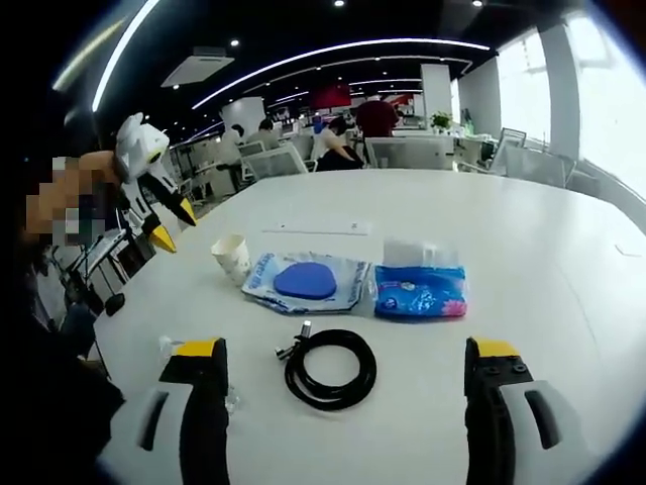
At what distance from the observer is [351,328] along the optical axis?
288 mm

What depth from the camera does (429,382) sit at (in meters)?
0.20

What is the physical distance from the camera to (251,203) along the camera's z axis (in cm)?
83.0

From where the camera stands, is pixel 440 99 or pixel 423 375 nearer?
pixel 423 375

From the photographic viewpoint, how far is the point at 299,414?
0.19 m

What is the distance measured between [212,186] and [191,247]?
4273 millimetres

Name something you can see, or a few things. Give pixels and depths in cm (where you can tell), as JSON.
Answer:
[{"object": "cable coil", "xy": [330, 367]}, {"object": "cup", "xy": [231, 258], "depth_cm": 35.3}]

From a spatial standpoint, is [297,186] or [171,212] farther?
[171,212]

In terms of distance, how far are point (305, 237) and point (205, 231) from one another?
436 millimetres

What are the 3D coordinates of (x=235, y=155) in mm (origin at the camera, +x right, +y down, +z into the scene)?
(-1722, -1504, 2961)

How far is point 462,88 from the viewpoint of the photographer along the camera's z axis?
11.760 feet

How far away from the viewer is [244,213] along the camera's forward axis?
0.74 m

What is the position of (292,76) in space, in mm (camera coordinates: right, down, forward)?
(-1221, -4268, 3981)

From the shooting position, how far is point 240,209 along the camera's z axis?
0.80 metres

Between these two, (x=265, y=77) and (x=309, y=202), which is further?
(x=265, y=77)

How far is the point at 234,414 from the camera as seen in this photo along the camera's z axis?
181mm

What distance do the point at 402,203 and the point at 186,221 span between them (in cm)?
56.1

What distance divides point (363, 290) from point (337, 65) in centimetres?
567.2
